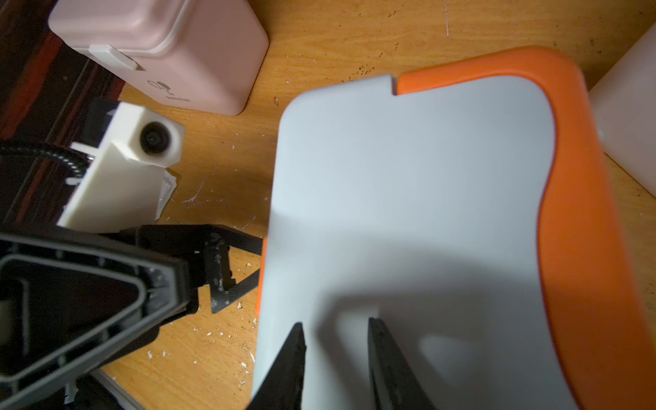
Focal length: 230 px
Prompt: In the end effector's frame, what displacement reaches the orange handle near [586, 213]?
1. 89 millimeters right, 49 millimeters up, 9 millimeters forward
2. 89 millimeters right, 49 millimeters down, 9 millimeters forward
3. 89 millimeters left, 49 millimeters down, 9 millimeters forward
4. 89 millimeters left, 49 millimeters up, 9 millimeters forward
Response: 1.

